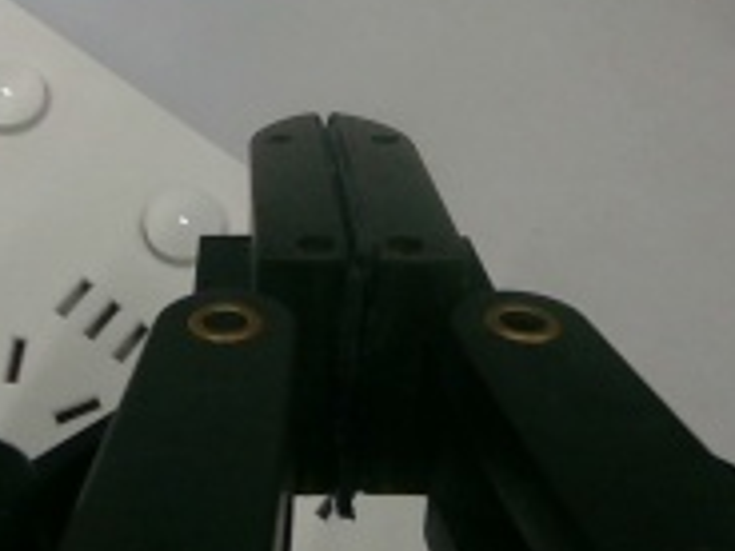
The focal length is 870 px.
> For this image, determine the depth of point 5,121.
Depth: 152 millimetres.
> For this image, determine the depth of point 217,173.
Depth: 159 millimetres.
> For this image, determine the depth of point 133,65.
Depth: 196 millimetres.
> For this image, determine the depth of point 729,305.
Depth: 204 millimetres.
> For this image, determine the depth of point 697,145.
Depth: 217 millimetres.
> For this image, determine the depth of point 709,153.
Depth: 217 millimetres.
